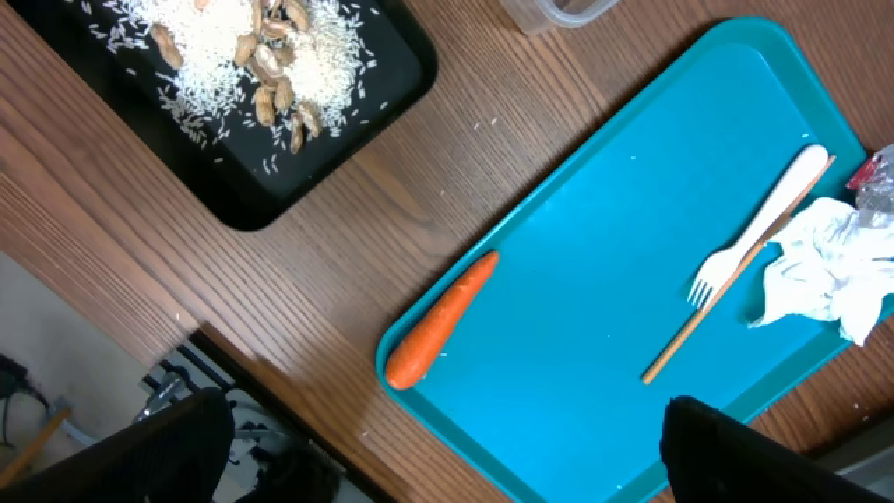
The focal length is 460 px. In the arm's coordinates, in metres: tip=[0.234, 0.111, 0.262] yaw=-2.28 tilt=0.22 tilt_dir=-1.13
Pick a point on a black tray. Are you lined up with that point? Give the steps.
Black tray: at (239, 210)
Going straight down, the gripper lands at: (417, 208)
Gap right in the image ≈ -0.135 m
Gap up in the image ≈ -0.001 m
Image right, in the arm's axes = (cos(yaw), sin(yaw)) = (cos(-2.28), sin(-2.28)) = (-0.651, -0.759)
Image up, in the arm's axes = (-sin(yaw), cos(yaw)) = (0.759, -0.651)
Move = gap right × image right + gap up × image up = -0.135 × (-0.651, -0.759) + (-0.001) × (0.759, -0.651) = (0.087, 0.103) m
Goal = tip + move = (0.234, 0.111) + (0.087, 0.103) = (0.321, 0.214) m
Length of the move = √(0.087² + 0.103²) = 0.135 m
Lined up (within 0.02 m)? 0.135 ≥ 0.02, so no
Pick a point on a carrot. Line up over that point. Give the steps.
Carrot: at (440, 320)
Going straight down, the gripper lands at: (417, 208)
Gap right in the image ≈ 0.016 m
Gap up in the image ≈ -0.086 m
Image right, in the arm's axes = (cos(yaw), sin(yaw)) = (cos(-2.28), sin(-2.28)) = (-0.651, -0.759)
Image up, in the arm's axes = (-sin(yaw), cos(yaw)) = (0.759, -0.651)
Move = gap right × image right + gap up × image up = 0.016 × (-0.651, -0.759) + (-0.086) × (0.759, -0.651) = (-0.076, 0.044) m
Goal = tip + move = (0.234, 0.111) + (-0.076, 0.044) = (0.158, 0.155) m
Length of the move = √((-0.076)² + 0.044²) = 0.088 m
Lined up before moving (within 0.02 m)? 0.088 ≥ 0.02, so no
